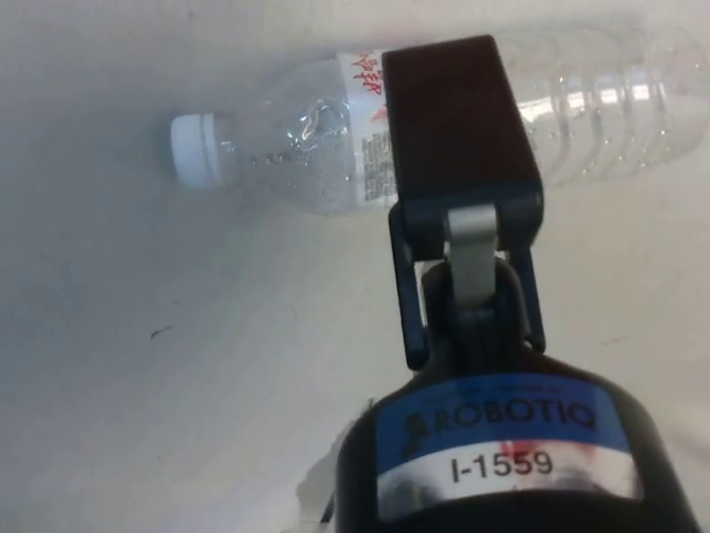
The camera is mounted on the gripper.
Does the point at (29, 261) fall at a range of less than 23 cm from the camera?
no
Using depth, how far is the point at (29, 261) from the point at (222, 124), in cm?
14.5 cm
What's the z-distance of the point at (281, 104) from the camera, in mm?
275 mm
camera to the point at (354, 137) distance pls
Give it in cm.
26.8 cm
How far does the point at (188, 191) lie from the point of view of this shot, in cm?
34.0 cm
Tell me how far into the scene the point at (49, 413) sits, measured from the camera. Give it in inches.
17.0 in
